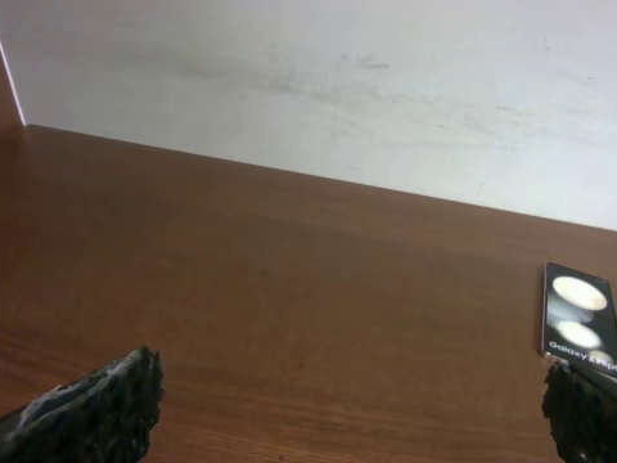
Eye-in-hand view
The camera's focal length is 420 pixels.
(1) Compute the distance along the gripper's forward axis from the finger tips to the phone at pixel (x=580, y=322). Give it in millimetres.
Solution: Around 254 millimetres.
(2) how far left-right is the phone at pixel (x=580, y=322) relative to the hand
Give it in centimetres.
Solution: 21.2 centimetres to the right.
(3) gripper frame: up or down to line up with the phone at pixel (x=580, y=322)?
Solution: Down.
